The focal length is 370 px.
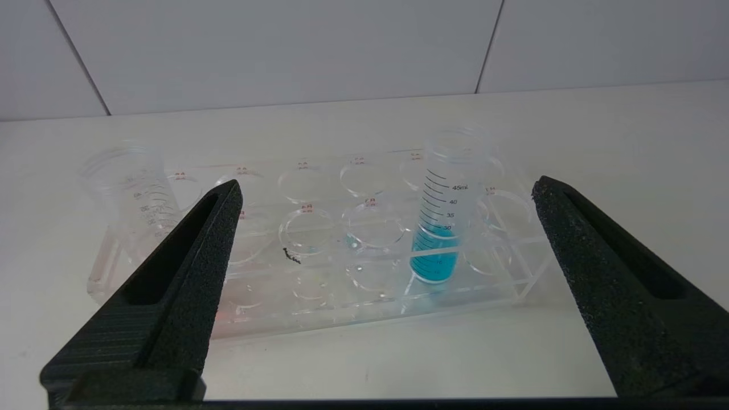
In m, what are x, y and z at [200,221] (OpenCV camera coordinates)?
(-0.042, 0.005, 0.096)

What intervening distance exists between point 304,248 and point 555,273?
0.194 meters

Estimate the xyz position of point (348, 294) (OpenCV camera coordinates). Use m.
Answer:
(-0.008, 0.065, 0.260)

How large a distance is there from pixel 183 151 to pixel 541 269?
0.333 m

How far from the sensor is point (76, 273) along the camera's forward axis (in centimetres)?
26.3

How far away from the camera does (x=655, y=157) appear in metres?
0.382

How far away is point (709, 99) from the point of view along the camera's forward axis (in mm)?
462

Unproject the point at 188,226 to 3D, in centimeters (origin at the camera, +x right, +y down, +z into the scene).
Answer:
(-4.4, 0.6, 9.2)

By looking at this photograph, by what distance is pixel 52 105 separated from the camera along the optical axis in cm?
36.2

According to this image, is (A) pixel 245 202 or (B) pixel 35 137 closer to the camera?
(A) pixel 245 202

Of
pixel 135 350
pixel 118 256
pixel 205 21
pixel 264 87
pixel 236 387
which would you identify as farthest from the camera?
pixel 264 87

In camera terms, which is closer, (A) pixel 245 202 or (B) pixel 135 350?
(B) pixel 135 350

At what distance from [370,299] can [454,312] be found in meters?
0.060

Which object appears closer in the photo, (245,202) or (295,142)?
(245,202)

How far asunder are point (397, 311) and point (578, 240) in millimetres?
178

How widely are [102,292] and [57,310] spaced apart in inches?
1.06

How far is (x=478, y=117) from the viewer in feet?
1.349

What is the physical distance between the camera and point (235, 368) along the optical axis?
22.4cm

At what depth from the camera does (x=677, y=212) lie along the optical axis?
13.04 inches

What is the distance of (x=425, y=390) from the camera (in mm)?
221

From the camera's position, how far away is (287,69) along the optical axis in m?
0.378

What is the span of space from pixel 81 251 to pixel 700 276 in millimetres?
479

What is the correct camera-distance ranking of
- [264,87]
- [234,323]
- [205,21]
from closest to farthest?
1. [234,323]
2. [205,21]
3. [264,87]
